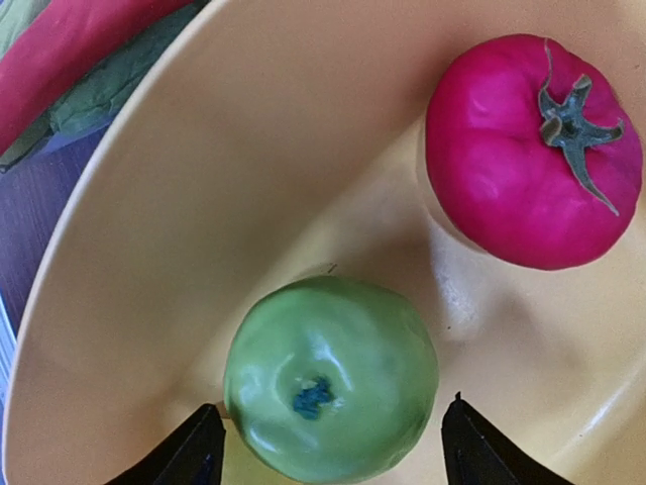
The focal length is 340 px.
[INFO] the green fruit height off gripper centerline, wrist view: Up: 2.0 cm.
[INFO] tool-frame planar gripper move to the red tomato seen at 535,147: Right: 5.4 cm, up: 7.9 cm.
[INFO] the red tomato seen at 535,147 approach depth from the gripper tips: 1.9 cm.
